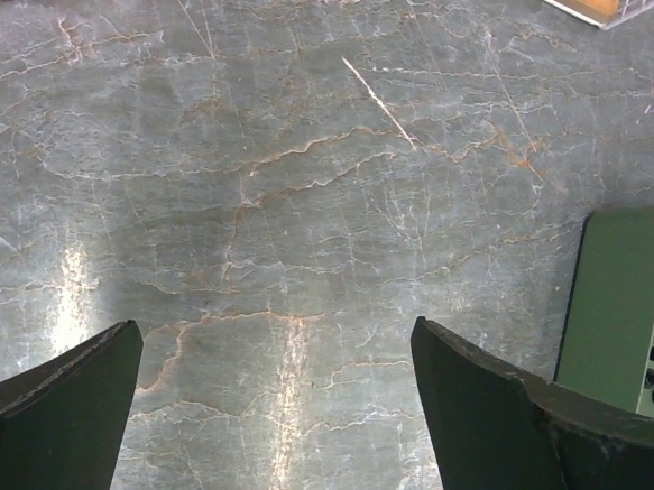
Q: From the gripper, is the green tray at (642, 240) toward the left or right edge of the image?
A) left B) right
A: B
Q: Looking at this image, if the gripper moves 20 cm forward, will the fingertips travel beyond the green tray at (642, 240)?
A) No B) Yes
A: B
